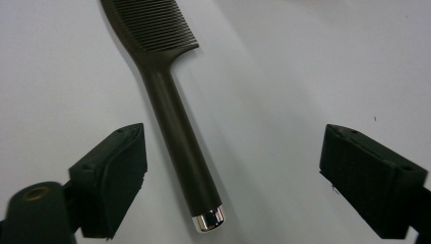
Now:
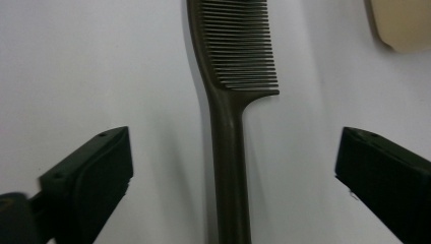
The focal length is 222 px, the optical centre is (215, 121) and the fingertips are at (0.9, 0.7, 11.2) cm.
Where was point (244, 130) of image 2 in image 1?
[177, 86]
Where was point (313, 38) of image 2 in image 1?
out of view
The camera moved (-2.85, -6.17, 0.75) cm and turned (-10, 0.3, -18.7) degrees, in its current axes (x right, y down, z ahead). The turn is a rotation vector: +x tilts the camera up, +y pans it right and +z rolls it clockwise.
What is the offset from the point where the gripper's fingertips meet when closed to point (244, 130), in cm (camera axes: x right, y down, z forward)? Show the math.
Match in image 1: (177, 86)
Lens distortion: small
Corrected for the turn = (177, 86) rotated by (10, -0.3, 18.7) degrees = (194, 34)
Disparity in y = 34 - 130 = -96 px
Pixels from centre = 34 - 121 = -87 px
Depth = (focal length * move down - pixels from centre * move ahead) / disparity = (222 * (-6.17) - (-87) * 0.75) / (-96) = (-1369.74 - (-65.25)) / (-96) = -1304.49 / (-96) = 13.6 cm
Right of the camera = (x - centre x) * depth / focal length = (244 - 215) * 13.6 / 222 = 1.8 cm
Down from the camera = (y - centre y) * depth / focal length = (130 - 121) * 13.6 / 222 = 0.6 cm
Offset = (right, down, depth) - fingertips = (1.8, 0.6, 13.6) - (0.9, 0.7, 11.2) = (0.9, -0.1, 2.4) cm
Between the fingers? no
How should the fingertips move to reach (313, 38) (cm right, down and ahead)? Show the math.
Match in image 1: out of view, so can't triangulate
Depth: about 14.9 cm
Right of the camera: about 6.7 cm
Down from the camera: about -5.7 cm
Offset = (right, down, depth) - fingertips = (6.7, -5.7, 14.9) - (0.9, 0.7, 11.2) = (5.8, -6.4, 3.7) cm
Between the fingers? no
